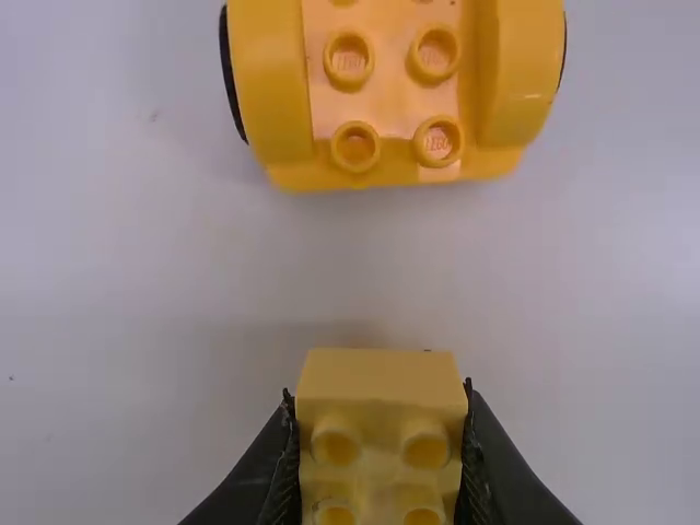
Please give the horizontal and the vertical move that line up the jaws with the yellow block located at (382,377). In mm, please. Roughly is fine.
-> 4 mm right and 15 mm up
